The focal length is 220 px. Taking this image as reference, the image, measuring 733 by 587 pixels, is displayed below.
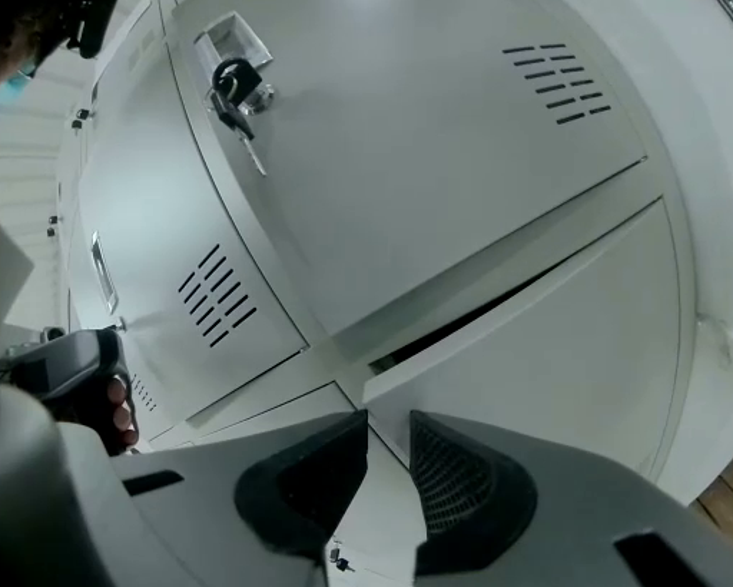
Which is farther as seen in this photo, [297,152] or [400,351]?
[400,351]

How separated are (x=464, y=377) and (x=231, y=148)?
0.621 ft

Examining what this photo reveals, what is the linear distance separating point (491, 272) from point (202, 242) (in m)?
0.204

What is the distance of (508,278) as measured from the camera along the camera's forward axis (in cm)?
10.9

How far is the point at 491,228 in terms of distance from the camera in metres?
0.094

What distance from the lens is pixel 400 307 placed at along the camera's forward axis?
0.127 m

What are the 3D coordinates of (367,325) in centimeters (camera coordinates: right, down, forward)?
(0.0, 2.0, 13.6)

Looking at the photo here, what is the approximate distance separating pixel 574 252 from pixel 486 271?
6.0 centimetres

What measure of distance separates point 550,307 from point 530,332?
19 mm

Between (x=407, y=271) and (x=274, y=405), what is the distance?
0.519 ft

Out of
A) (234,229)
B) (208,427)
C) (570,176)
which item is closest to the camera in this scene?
(570,176)

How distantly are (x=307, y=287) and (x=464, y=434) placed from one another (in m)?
0.098

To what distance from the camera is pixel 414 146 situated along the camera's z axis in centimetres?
9.3

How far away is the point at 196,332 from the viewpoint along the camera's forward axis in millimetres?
165

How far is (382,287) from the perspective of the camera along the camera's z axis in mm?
106

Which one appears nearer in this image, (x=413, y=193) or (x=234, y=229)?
(x=413, y=193)

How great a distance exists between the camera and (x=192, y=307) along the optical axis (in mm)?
161

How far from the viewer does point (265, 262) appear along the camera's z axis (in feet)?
0.468

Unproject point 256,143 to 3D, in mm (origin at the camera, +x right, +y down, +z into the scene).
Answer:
(-62, -83, 103)

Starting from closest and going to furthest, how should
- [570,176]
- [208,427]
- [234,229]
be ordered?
[570,176] < [234,229] < [208,427]

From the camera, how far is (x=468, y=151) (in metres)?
0.090

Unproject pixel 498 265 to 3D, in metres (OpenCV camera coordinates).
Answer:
(0.074, -0.017, 0.108)

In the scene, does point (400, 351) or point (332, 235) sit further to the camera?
point (400, 351)
